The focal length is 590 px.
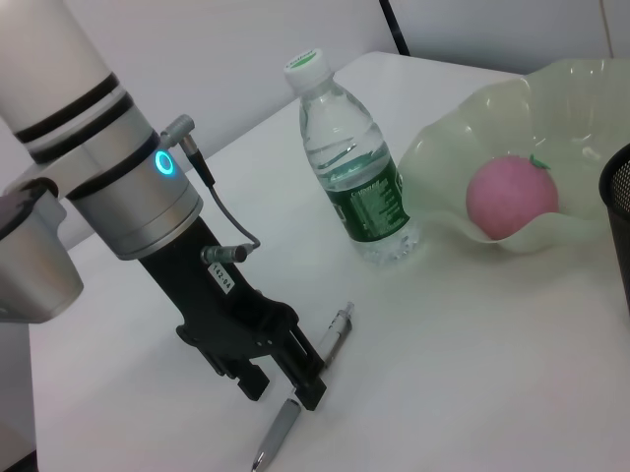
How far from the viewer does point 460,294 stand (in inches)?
16.96

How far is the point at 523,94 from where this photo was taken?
0.516m

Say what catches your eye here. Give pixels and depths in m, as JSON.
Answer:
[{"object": "pen", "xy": [282, 426], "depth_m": 0.402}, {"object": "pale wall", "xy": [227, 59], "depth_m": 0.824}]

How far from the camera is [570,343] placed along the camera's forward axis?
1.181ft

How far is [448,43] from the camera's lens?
78.0 centimetres

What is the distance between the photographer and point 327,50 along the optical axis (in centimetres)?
87.9

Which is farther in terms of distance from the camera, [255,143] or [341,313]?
[255,143]

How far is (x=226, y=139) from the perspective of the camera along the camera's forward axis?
877mm

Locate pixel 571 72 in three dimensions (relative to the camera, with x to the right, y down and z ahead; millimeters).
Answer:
(206, -136, 496)

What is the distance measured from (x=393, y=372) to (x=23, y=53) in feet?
0.934

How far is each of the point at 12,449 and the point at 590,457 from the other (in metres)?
1.259

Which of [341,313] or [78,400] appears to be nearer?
[341,313]

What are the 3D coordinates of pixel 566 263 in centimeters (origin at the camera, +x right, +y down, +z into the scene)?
(16.7, 1.7, 41.0)

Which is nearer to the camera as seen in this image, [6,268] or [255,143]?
[6,268]

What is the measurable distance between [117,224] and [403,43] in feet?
2.246

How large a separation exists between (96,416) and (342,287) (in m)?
0.235

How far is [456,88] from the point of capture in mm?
680

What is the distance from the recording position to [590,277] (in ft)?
1.283
